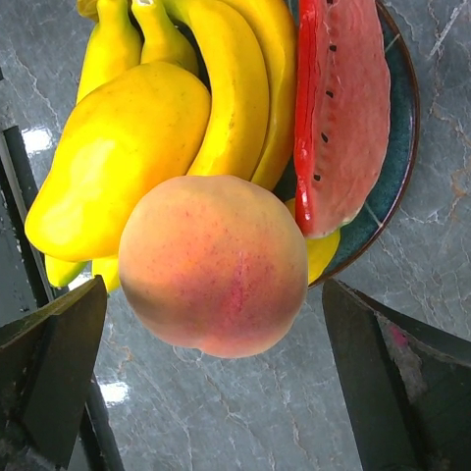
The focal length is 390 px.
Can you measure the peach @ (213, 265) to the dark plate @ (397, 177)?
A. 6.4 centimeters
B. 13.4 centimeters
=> B. 13.4 centimeters
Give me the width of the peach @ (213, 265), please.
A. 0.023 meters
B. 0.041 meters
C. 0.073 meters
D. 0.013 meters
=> C. 0.073 meters
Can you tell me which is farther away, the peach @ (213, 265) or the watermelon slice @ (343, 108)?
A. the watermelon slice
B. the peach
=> A. the watermelon slice
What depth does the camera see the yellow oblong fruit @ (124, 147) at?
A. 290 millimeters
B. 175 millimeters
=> B. 175 millimeters
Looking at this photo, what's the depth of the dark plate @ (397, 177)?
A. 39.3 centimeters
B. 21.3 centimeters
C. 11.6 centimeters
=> B. 21.3 centimeters
